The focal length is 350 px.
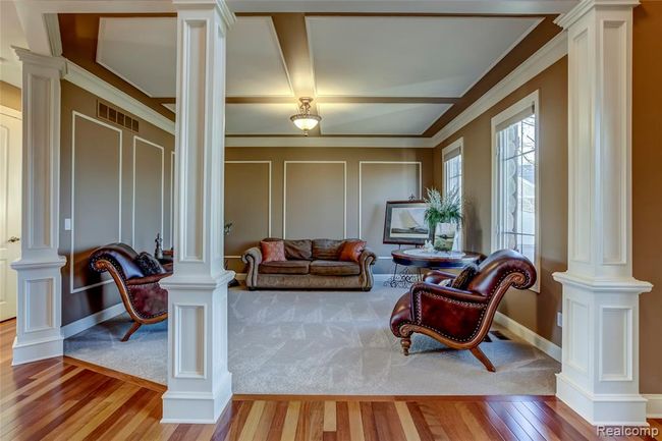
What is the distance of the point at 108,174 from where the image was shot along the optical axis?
168 inches

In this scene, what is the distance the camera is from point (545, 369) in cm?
286

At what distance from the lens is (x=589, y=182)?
86.9 inches

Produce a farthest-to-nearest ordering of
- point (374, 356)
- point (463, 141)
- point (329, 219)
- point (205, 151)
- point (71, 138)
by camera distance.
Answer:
point (329, 219), point (463, 141), point (71, 138), point (374, 356), point (205, 151)

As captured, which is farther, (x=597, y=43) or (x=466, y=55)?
(x=466, y=55)

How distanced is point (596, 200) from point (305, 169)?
5.30m

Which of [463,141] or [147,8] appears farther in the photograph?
[463,141]

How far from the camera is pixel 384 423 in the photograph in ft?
6.97

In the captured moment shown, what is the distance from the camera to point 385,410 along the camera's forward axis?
7.41 feet

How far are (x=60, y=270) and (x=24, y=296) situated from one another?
0.34 m

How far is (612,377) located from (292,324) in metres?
2.90

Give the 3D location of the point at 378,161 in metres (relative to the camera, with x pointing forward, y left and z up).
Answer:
(6.93, -0.93, 1.17)

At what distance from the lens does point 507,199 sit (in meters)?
4.14

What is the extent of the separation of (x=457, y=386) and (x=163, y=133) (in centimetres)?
535

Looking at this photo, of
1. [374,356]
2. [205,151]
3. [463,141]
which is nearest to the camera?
[205,151]

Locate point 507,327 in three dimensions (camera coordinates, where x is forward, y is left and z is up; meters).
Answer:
(3.92, -1.97, -1.19)

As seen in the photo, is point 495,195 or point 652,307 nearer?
point 652,307

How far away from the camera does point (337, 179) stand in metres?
6.93

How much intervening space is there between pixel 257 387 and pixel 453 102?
13.5 ft

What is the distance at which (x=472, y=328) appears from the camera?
290 centimetres

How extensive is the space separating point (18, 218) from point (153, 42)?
2.94m

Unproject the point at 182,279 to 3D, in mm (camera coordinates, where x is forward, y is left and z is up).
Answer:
(2131, 899, -359)

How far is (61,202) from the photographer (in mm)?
3557
